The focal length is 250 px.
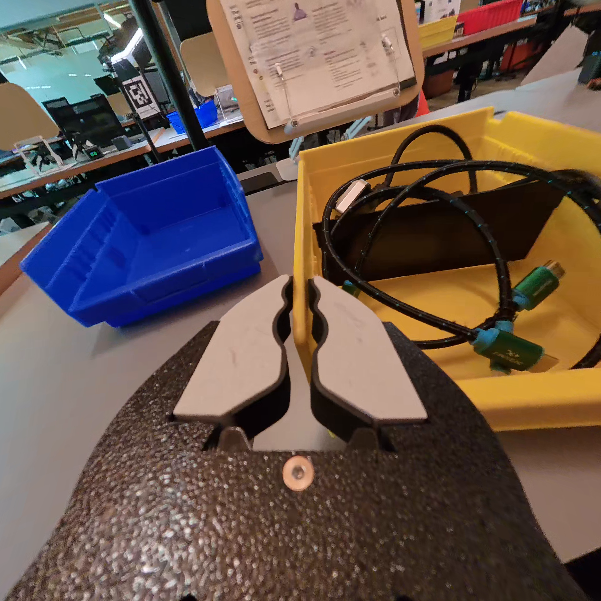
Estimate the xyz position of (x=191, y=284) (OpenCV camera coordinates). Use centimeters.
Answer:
(-12.2, -1.8, 28.0)

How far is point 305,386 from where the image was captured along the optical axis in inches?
7.80

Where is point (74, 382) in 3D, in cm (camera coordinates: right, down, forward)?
(-22.5, 8.2, 25.1)

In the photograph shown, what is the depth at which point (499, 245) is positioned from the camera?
0.219 meters

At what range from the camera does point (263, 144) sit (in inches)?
67.22

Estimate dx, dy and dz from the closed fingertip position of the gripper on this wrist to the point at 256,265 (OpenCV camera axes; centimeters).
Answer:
(-5.3, -3.2, 16.6)

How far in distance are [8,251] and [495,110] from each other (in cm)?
109.8

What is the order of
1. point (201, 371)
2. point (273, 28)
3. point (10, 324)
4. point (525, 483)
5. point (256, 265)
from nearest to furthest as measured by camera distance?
point (201, 371) < point (525, 483) < point (256, 265) < point (10, 324) < point (273, 28)

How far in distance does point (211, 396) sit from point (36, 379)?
1.071 feet

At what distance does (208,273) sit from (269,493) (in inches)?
10.23

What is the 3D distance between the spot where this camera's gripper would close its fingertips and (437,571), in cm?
11.9

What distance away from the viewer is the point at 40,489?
18.2cm

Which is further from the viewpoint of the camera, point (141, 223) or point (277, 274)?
point (141, 223)

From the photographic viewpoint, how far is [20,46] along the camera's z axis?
4.156 meters

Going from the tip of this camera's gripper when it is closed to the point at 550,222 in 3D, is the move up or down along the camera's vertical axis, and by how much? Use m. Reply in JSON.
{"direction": "up", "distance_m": 0.052}

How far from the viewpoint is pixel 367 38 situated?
16.83 inches

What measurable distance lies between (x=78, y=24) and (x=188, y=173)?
6.955 meters

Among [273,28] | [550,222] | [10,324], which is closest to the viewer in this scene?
[550,222]

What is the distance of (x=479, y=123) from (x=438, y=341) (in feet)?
0.831

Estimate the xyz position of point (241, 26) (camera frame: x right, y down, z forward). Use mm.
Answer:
(-92, -428, 394)

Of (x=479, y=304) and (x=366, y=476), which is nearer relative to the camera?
(x=366, y=476)

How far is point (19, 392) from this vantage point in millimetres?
257

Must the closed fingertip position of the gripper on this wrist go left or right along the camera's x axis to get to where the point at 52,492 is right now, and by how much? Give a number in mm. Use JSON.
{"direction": "left", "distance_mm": 176}

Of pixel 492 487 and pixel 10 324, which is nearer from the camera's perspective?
pixel 492 487

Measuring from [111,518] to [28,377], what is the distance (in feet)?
1.138

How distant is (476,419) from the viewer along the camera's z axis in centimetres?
6.2

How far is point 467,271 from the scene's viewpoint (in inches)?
9.36
